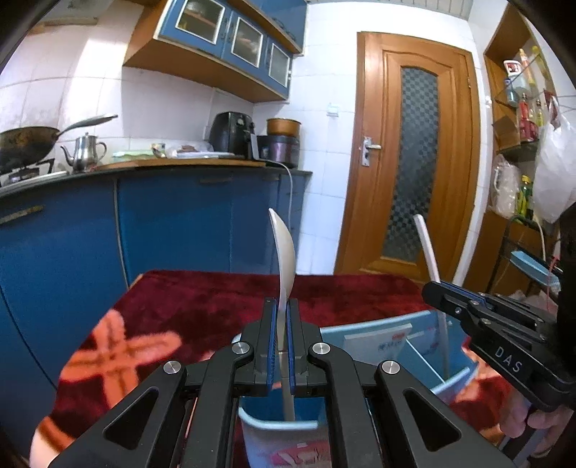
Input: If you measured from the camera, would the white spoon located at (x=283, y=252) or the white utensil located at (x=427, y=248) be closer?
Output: When the white spoon located at (x=283, y=252) and the white utensil located at (x=427, y=248) are compared by distance to the camera, the closer is the white spoon.
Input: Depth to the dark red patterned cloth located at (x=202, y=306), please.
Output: The distance from the camera to the dark red patterned cloth located at (x=202, y=306) comes out to 29.3 centimeters.
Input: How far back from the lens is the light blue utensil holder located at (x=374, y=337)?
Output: From the viewpoint of this photo, the light blue utensil holder located at (x=374, y=337) is 13.5 centimeters away.
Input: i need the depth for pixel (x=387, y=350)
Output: The image puts pixel (x=387, y=350) at a depth of 13.9 centimeters.
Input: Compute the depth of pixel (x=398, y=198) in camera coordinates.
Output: The camera depth at pixel (x=398, y=198) is 119.8 centimeters.
